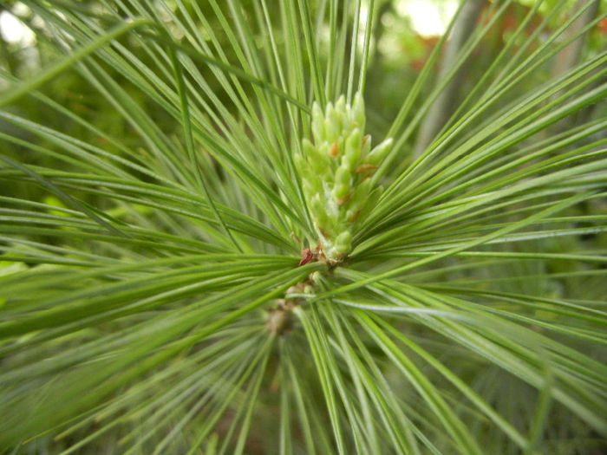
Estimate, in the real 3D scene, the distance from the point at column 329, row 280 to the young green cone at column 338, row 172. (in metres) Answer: 0.028 metres.
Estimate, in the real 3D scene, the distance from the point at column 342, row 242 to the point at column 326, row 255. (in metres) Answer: 0.007 metres.
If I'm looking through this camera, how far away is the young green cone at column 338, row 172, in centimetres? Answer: 10.3 centimetres.
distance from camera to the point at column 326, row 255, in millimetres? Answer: 118 millimetres.
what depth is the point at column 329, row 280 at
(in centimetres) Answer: 12.2 centimetres.
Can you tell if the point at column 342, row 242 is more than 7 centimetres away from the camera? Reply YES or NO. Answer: YES.
